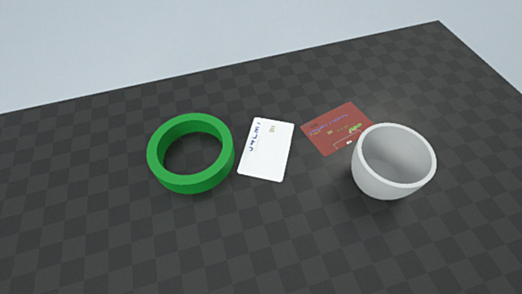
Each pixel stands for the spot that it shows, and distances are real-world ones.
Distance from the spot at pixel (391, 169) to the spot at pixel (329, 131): 8.6cm
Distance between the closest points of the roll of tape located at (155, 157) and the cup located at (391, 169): 13.3cm
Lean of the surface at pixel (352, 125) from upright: 90 deg
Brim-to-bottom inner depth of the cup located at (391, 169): 5.2cm
